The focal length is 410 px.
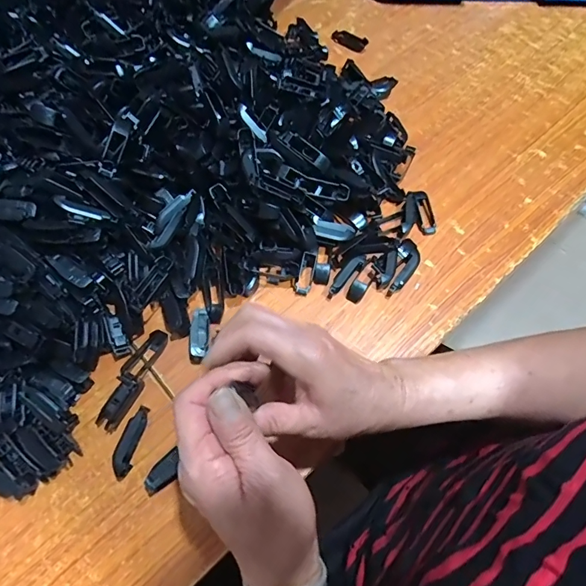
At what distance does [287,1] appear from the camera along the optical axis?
627 millimetres

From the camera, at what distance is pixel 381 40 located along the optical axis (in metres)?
0.58

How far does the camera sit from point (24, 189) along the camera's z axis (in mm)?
356

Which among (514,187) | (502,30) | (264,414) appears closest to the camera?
(264,414)

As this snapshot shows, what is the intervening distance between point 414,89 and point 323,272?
0.30m

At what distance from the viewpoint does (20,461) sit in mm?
325

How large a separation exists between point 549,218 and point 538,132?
0.13 m

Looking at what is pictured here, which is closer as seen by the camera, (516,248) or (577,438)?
(577,438)

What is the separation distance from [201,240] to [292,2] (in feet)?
1.50

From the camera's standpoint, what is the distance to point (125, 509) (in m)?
0.33

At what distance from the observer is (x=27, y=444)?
33.1 centimetres

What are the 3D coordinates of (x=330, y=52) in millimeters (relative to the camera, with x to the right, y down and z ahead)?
(53, -337, 568)

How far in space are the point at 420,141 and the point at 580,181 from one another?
0.600 ft

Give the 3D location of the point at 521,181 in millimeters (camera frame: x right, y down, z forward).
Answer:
(261, -126, 463)

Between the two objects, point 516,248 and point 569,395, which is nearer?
point 569,395

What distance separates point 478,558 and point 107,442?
0.29m

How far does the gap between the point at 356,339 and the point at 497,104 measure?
366mm

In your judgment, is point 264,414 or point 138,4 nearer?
point 264,414

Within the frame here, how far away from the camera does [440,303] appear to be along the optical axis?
1.309 feet

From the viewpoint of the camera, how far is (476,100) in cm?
51.9

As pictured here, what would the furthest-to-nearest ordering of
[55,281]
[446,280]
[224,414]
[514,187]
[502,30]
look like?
[502,30] → [514,187] → [446,280] → [55,281] → [224,414]

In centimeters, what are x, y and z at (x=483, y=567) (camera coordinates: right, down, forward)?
(10.9, 15.8, 23.3)

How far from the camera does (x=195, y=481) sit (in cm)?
22.5
